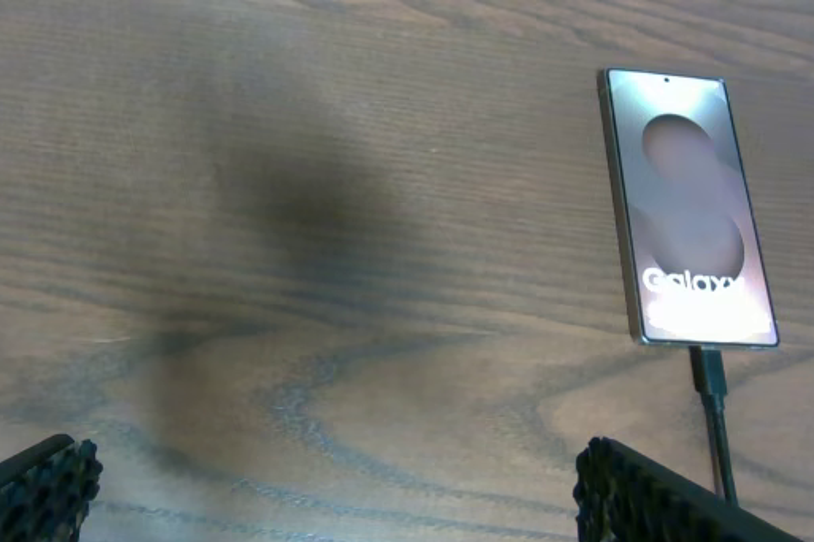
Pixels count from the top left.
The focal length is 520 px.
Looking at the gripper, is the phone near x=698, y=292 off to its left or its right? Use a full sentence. With respect to the fingers, the phone near x=698, y=292 is located on the right.
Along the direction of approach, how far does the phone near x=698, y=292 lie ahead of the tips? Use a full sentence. Ignoring sideways offset, the phone near x=698, y=292 is ahead of the fingertips along the tool axis by 17.0 cm.
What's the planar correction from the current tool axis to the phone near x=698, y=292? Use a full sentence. To line the gripper up with the phone near x=698, y=292 in its own frame, it should move 19.1 cm right and 4.9 cm down.
